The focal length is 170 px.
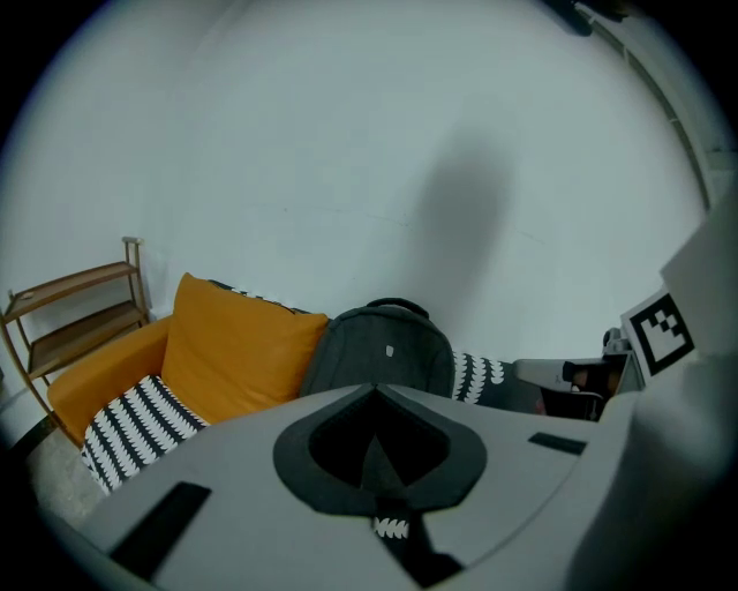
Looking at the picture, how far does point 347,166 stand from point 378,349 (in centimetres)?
44.0

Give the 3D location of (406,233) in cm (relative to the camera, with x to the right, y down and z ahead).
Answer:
(8.5, -15.1, 39.8)

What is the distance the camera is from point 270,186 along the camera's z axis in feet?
1.329

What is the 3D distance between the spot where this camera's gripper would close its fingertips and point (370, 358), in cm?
25.5

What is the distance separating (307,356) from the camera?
1.192ft

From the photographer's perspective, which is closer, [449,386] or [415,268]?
[449,386]

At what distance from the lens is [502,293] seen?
39.9 centimetres

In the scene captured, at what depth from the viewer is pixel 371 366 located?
13.66 inches

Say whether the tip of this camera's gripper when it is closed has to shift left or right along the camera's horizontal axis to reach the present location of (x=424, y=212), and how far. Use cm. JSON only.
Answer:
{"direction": "right", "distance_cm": 12.0}

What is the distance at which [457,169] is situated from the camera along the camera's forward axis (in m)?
0.337

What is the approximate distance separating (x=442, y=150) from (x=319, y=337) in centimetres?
53.3

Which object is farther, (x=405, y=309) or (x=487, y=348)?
(x=487, y=348)

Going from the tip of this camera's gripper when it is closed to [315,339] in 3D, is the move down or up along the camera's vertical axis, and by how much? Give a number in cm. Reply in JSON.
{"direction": "down", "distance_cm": 4.5}

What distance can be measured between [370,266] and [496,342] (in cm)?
42.2

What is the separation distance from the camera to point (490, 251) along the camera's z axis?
377 millimetres

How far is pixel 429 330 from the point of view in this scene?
1.182 ft

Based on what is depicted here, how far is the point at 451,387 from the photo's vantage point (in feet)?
1.066

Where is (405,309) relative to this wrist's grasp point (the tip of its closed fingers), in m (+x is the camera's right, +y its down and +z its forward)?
(0.069, -0.024, 0.275)

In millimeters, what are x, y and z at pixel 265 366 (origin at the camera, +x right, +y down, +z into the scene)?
(-231, 154, 334)

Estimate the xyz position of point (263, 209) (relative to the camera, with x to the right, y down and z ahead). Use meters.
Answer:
(-0.310, -0.252, 0.426)

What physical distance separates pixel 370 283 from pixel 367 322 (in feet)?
0.363

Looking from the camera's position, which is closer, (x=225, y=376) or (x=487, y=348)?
(x=225, y=376)

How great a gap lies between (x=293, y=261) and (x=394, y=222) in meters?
0.290

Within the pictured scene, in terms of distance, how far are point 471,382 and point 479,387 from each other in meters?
0.032

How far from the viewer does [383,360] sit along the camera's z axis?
35.3cm
